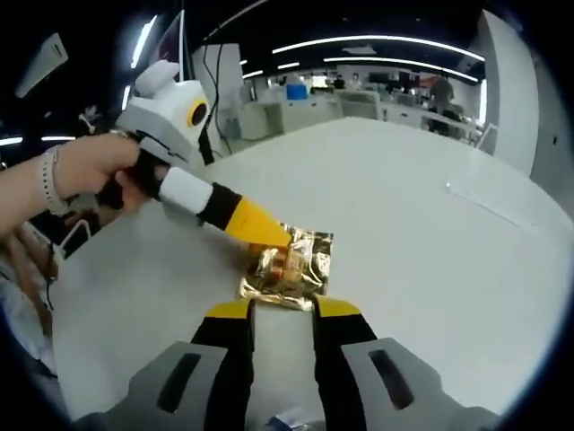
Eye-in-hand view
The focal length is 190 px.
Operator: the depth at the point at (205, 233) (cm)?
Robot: The depth is 20.1 cm.
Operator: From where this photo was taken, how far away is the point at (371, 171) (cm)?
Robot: The point at (371, 171) sits about 28.4 cm away.
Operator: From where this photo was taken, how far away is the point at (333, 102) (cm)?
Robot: That's 189.4 cm.
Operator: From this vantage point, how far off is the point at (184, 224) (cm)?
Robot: About 21.9 cm from the camera.
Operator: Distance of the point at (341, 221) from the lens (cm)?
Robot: Approximately 19.3 cm.
